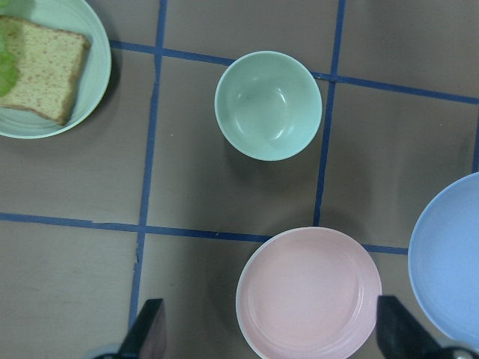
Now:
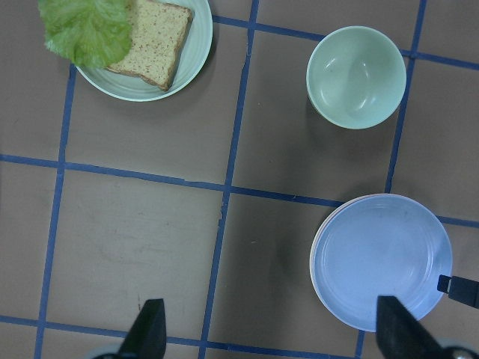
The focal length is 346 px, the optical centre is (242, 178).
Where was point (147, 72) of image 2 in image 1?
[38, 106]
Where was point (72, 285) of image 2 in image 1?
out of view
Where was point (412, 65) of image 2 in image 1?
[332, 89]
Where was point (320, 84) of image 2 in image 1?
[235, 113]
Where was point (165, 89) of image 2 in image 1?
[61, 123]
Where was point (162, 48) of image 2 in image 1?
[54, 78]
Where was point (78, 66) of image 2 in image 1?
out of view
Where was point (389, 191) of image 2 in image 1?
[317, 222]
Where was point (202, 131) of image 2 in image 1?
[110, 167]
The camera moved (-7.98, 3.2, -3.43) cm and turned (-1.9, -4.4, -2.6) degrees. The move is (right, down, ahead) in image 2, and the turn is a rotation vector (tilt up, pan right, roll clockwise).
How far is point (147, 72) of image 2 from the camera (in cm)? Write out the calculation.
Same point in image 1: (38, 106)
Lens distortion: small
Corrected for the turn = (38, 106) rotated by (1.9, 4.4, 2.6) degrees = (74, 89)
Shift in x = 74 - 147 = -73 px
Pixels from centre = 74 - 242 = -168 px
Depth = (focal length · move right - pixels from centre · move ahead) / shift = (346 · (-7.98) - (-168) · (-3.43)) / (-73) = (-2761.08 - 576.24) / (-73) = -3337.32 / (-73) = 45.7 cm
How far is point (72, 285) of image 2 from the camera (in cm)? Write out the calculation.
Same point in image 1: out of view, so can't triangulate
Depth ≈ 50.7 cm
